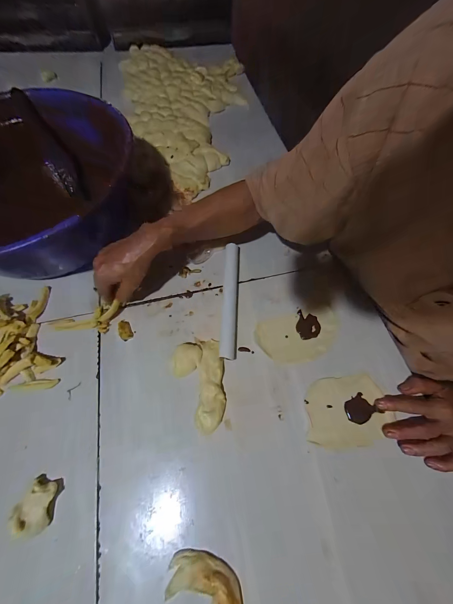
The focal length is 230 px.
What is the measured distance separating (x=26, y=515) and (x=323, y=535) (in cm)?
50.6

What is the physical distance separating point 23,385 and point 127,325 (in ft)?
0.593

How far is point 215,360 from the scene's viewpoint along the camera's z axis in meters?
0.382

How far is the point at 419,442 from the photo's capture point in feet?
1.027

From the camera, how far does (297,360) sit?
1.274 feet

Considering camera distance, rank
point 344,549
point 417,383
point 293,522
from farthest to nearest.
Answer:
1. point 293,522
2. point 344,549
3. point 417,383

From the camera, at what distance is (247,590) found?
381mm

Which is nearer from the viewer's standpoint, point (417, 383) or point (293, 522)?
point (417, 383)

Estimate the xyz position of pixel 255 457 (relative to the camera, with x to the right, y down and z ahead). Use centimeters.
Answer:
(7.6, 40.8, 60.8)

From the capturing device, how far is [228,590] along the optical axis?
263 mm

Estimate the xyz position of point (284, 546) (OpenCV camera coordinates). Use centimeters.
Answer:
(10.9, 46.4, 44.0)

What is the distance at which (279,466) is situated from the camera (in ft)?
1.921

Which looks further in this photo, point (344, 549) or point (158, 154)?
point (158, 154)

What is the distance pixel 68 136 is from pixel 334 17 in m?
0.600

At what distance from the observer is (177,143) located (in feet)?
1.942

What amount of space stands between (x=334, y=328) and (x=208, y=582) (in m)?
0.373

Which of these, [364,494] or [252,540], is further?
[364,494]

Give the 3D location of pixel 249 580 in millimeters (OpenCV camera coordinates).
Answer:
(39, 474, 395)

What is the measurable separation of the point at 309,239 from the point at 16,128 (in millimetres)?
649

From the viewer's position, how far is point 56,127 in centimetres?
50.3

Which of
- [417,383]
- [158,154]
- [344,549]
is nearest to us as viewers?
[417,383]

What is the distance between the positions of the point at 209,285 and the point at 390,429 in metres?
0.362

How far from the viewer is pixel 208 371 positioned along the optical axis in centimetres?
36.8
